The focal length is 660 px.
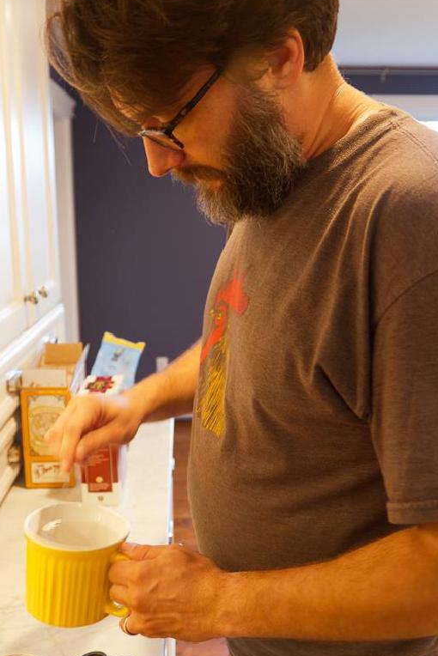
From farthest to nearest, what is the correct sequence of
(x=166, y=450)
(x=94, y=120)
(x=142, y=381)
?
1. (x=94, y=120)
2. (x=166, y=450)
3. (x=142, y=381)

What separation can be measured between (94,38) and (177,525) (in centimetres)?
260

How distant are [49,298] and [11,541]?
745 mm

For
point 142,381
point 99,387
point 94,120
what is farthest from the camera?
point 94,120

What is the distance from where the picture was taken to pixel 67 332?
409 cm

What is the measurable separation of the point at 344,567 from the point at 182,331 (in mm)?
3743

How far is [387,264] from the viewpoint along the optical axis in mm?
561

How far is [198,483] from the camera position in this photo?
2.79ft

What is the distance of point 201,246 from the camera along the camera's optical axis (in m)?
4.24

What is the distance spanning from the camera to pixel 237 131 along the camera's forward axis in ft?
2.34

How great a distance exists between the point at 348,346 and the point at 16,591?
0.77 m

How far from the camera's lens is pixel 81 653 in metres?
0.93

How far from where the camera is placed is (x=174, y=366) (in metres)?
1.10

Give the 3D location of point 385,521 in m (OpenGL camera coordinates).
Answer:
(0.17, -0.20, -0.70)

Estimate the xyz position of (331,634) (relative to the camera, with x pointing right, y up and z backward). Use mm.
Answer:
(103, -281, -611)

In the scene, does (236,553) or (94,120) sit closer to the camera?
(236,553)

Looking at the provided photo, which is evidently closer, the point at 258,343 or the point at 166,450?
the point at 258,343

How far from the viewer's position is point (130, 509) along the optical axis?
1.35 m

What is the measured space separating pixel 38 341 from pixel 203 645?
1292 mm

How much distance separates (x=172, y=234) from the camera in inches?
165

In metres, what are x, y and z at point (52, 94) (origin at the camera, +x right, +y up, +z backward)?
(-0.84, 1.19, -3.30)

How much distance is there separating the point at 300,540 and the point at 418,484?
0.77 feet

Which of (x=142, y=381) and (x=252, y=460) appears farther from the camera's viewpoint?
(x=142, y=381)
